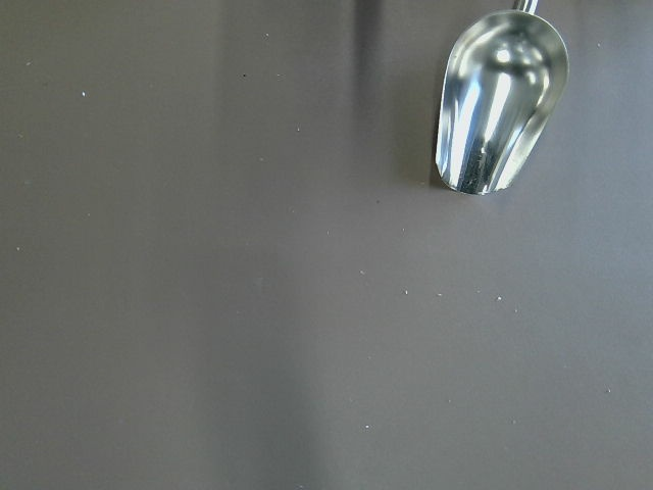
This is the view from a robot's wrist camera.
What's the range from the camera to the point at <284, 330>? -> 416 mm
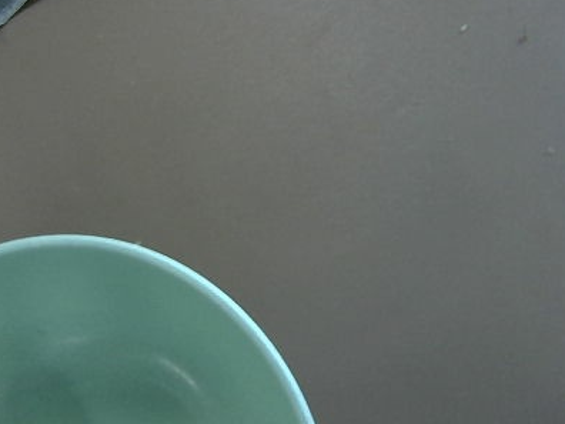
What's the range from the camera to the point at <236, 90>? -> 307 mm
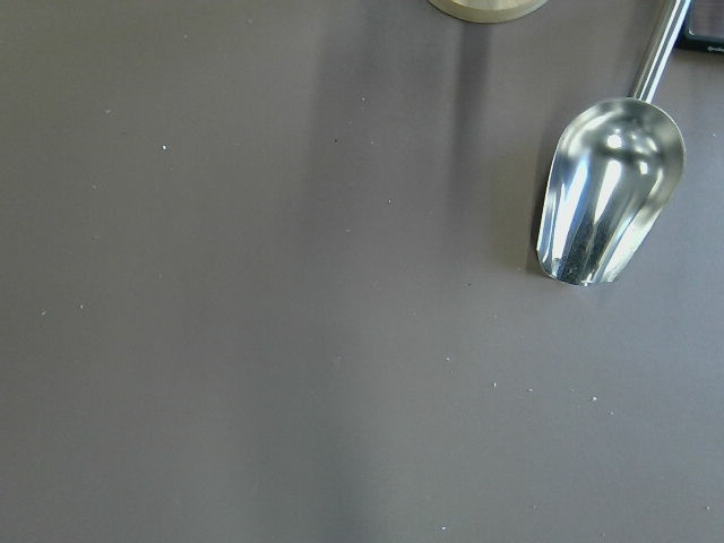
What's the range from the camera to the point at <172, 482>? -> 428 mm
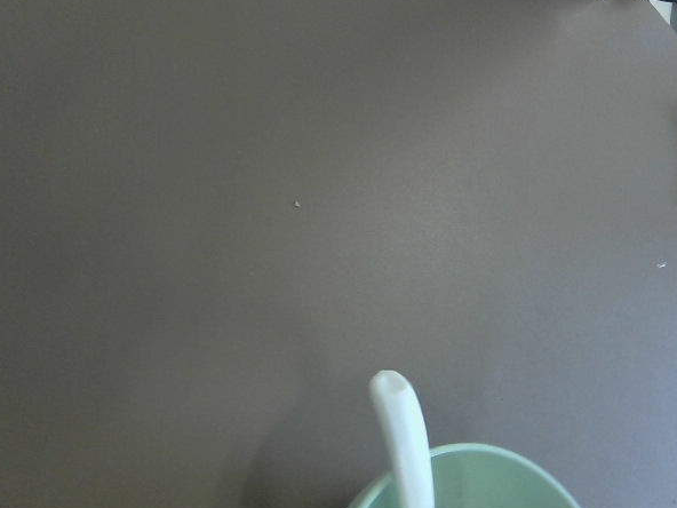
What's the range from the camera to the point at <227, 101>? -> 305 mm
